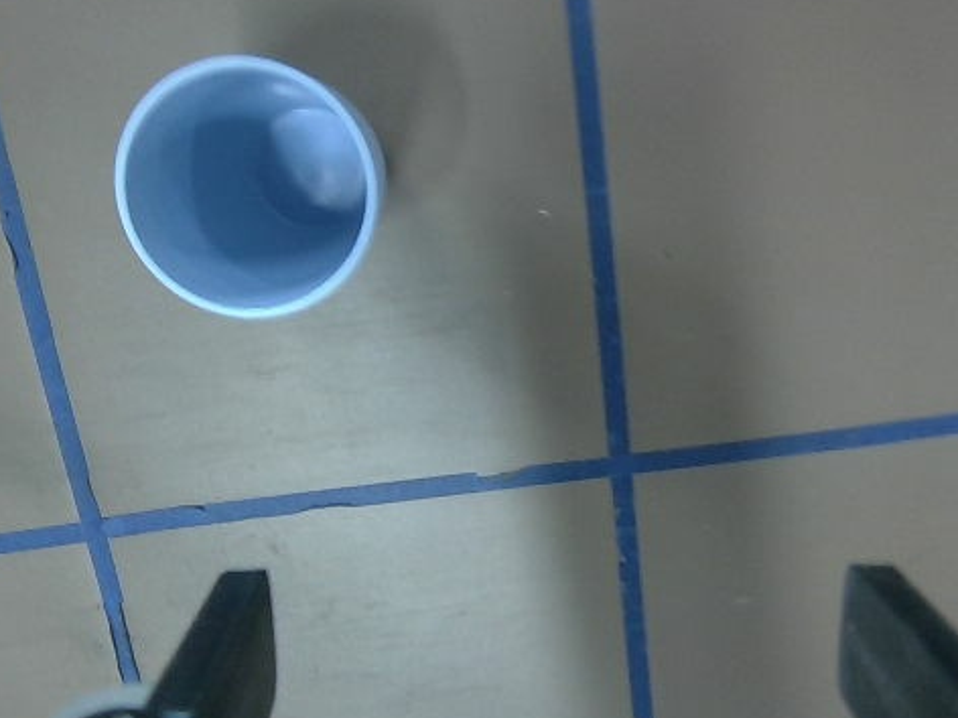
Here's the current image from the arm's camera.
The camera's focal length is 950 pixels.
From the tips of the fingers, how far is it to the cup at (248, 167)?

27 centimeters

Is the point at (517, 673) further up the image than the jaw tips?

no

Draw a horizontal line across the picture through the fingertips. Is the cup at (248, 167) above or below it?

above

